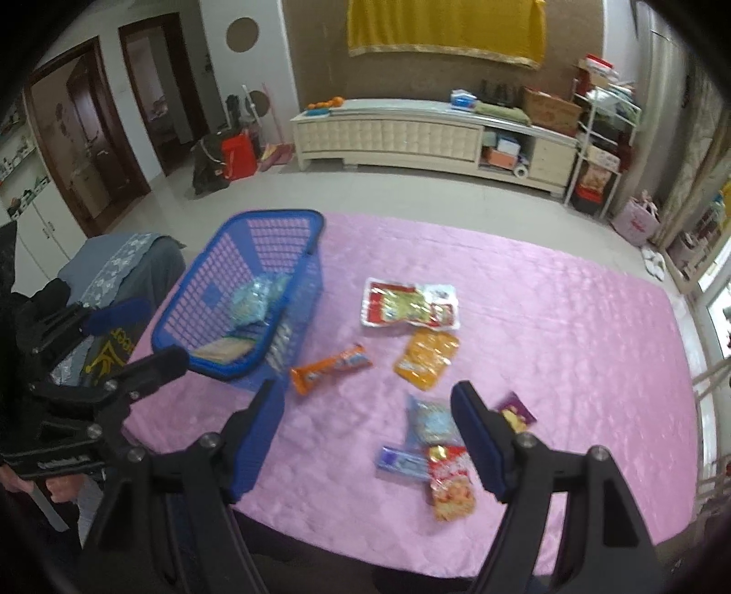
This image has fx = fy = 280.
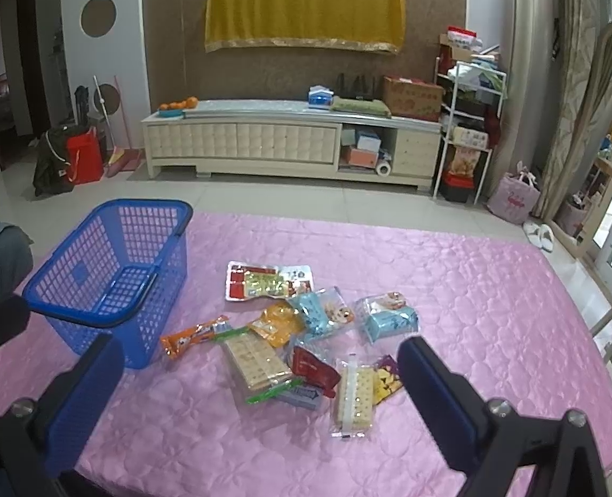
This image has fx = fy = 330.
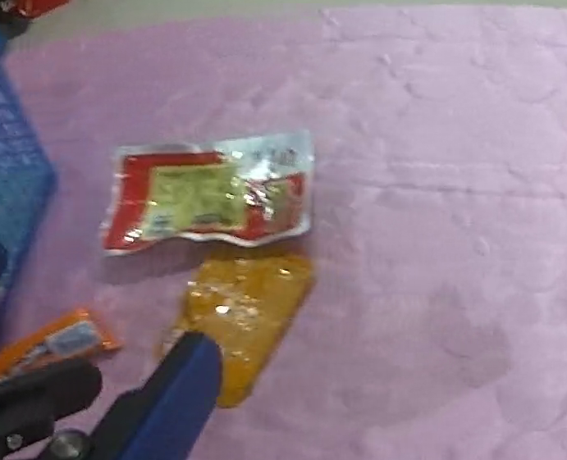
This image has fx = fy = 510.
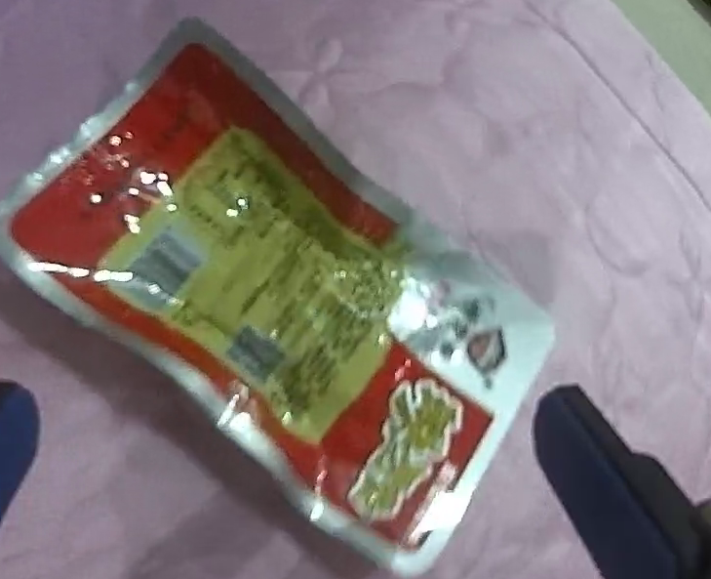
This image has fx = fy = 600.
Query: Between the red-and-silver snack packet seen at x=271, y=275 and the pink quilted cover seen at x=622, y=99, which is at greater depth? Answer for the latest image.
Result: The pink quilted cover
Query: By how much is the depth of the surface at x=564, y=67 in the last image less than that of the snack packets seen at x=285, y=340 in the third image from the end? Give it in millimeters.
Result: 220 mm
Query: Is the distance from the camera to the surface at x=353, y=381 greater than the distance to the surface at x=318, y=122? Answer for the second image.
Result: Nope
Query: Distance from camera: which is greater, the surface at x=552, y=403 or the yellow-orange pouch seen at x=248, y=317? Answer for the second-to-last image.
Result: The yellow-orange pouch seen at x=248, y=317
